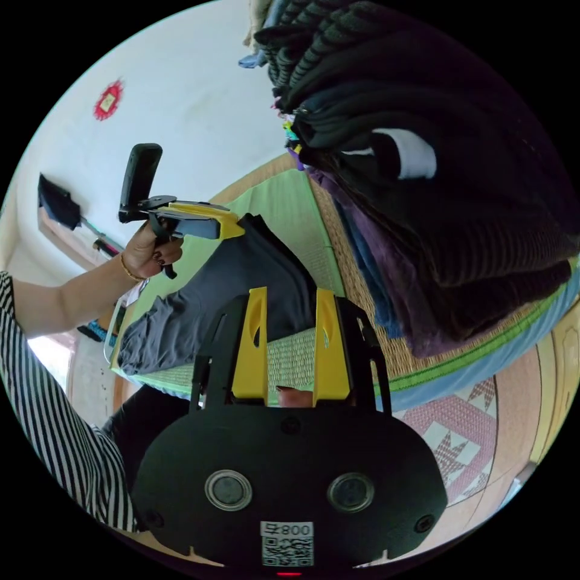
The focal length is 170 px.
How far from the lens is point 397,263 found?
0.20 metres

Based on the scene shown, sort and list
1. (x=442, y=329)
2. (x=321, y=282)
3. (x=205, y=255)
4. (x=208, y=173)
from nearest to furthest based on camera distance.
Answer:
(x=442, y=329), (x=321, y=282), (x=205, y=255), (x=208, y=173)

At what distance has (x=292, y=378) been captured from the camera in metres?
0.30

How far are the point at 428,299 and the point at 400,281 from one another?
1.76 inches

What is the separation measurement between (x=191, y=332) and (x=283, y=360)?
346mm

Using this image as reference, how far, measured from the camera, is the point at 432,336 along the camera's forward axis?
0.15 m

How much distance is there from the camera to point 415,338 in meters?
0.17

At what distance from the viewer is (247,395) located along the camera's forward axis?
0.193ft

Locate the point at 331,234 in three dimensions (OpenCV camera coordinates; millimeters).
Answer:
(100, -158, 418)

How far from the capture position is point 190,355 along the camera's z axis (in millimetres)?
432

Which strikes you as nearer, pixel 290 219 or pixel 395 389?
pixel 395 389

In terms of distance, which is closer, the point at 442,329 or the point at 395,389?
the point at 442,329

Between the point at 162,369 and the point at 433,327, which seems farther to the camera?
the point at 162,369

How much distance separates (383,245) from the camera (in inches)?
8.58

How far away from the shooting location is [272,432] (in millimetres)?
42

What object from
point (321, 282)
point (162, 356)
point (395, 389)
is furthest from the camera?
point (162, 356)

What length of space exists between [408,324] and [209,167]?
146.3cm

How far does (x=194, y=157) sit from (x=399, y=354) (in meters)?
1.54

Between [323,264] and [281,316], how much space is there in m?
0.15

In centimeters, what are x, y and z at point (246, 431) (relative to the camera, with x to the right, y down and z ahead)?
(-1.5, 4.3, 4.2)

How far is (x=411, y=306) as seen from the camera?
176 mm

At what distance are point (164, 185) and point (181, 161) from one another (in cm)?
27.8

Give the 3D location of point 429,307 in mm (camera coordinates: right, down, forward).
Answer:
(157, 15, 158)
